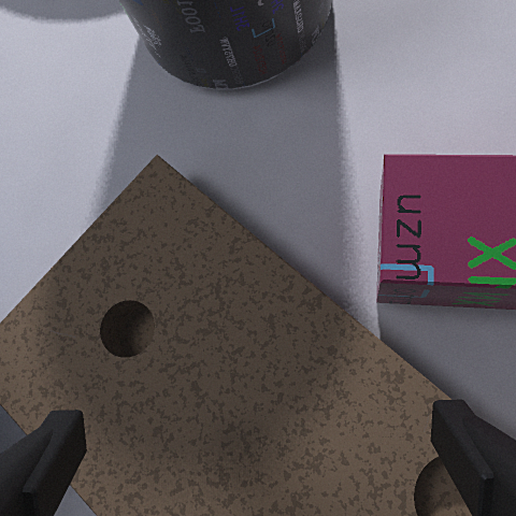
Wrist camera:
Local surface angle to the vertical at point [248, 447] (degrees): 90
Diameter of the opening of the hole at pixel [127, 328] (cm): 1.7
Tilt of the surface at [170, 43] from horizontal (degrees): 90
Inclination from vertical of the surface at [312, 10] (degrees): 0
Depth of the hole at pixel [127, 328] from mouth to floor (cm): 1.4
